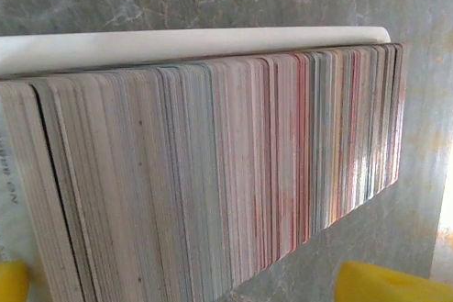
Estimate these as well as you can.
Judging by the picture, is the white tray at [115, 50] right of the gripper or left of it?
left
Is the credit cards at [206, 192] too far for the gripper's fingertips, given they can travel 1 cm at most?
yep
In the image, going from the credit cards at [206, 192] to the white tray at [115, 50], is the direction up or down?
up
